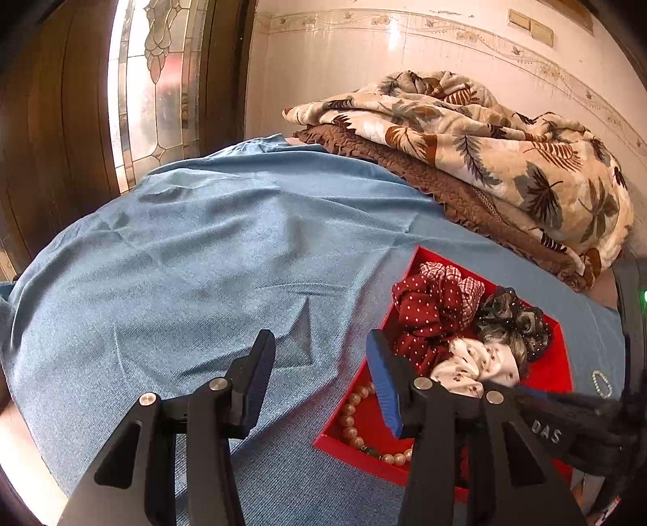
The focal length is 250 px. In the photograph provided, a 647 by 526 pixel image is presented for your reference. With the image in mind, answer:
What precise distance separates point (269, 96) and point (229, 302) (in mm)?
1029

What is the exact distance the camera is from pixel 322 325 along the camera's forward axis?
8.44 inches

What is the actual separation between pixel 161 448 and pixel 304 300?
18.8 centimetres

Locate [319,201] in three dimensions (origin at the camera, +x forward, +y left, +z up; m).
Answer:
(0.369, 0.003, 0.106)

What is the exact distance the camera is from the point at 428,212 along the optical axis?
17.30 inches

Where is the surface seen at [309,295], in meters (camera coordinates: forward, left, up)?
(0.239, 0.011, -0.023)

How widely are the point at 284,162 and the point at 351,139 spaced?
0.626ft

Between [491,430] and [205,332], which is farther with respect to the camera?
[205,332]

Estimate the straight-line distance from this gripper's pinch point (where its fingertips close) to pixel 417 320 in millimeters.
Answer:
85

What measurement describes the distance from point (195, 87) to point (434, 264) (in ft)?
3.13

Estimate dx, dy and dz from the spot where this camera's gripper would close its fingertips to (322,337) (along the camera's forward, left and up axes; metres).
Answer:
(0.074, -0.001, -0.020)

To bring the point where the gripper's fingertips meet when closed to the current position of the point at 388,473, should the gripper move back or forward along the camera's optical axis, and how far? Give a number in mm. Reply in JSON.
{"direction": "back", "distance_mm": 23}

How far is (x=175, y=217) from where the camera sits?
0.981ft

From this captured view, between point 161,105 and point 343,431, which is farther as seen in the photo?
point 161,105

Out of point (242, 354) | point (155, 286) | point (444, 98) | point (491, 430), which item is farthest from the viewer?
point (444, 98)

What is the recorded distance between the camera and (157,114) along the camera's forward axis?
1.885 ft

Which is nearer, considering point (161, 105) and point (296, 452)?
point (296, 452)

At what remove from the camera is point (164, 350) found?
161mm

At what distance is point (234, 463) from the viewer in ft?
0.36

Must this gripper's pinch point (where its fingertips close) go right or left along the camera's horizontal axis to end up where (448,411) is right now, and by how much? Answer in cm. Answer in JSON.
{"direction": "right", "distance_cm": 3.8}

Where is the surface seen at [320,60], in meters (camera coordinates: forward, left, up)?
(0.689, 0.006, 0.796)

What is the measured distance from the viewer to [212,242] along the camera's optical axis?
27.6 centimetres

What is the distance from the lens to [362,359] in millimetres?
192

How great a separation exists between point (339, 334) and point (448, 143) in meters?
0.44

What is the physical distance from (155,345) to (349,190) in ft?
1.27

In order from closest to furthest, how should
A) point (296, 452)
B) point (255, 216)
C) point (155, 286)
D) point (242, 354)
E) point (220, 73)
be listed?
point (296, 452) → point (242, 354) → point (155, 286) → point (255, 216) → point (220, 73)

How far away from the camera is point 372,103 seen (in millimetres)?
499
